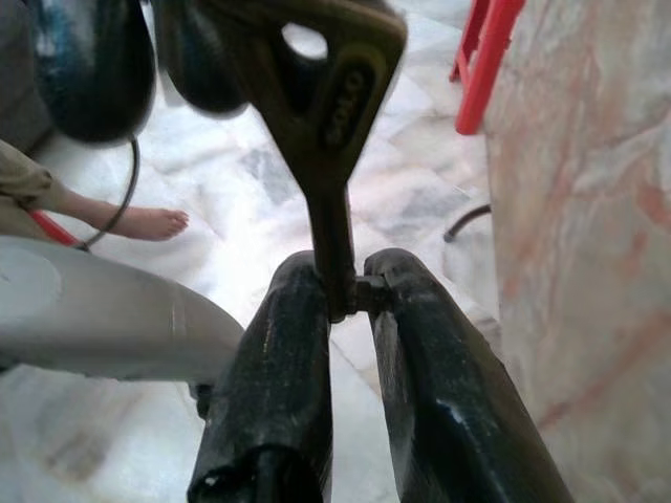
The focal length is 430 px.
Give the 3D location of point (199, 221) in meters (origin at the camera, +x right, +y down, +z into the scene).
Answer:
(-0.364, -0.071, 1.135)

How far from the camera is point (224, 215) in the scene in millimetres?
1139

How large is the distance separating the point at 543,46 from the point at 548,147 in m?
0.171

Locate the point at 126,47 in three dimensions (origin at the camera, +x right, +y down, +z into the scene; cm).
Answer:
(-4.2, -4.1, 8.5)

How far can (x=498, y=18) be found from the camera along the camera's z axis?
1.024 m

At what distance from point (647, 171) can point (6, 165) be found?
3.100 feet

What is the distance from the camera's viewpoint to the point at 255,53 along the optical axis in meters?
0.069

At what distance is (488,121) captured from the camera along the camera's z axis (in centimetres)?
86.8

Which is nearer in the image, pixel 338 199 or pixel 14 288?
pixel 338 199

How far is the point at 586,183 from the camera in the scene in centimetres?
41.3

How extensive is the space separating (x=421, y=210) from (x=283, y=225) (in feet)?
1.201

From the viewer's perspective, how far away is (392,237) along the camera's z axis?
105.8 centimetres

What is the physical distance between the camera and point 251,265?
1.029 m

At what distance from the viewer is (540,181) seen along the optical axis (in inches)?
21.18

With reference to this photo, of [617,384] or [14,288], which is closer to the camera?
[14,288]

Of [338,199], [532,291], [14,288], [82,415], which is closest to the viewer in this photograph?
[338,199]

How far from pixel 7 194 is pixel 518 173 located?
89.5 cm

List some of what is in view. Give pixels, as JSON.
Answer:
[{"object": "brass key", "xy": [336, 84]}]
